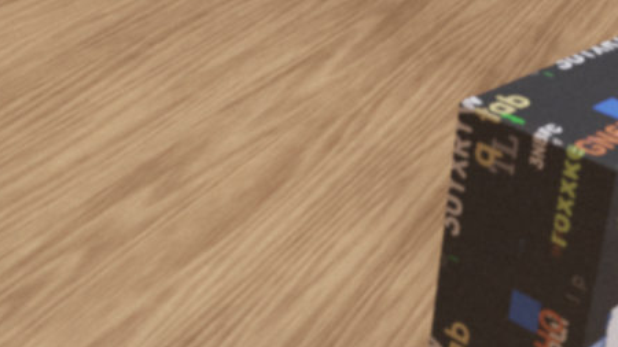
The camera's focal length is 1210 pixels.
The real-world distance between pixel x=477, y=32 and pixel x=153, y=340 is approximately 37.1 cm.
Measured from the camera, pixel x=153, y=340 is 44.8 cm away.
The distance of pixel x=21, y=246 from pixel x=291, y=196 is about 12.3 cm.
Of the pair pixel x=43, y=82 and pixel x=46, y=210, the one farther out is pixel x=43, y=82.
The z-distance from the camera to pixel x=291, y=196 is 54.9 cm.
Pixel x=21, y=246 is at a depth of 50.0 cm.
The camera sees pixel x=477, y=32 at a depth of 74.7 cm.
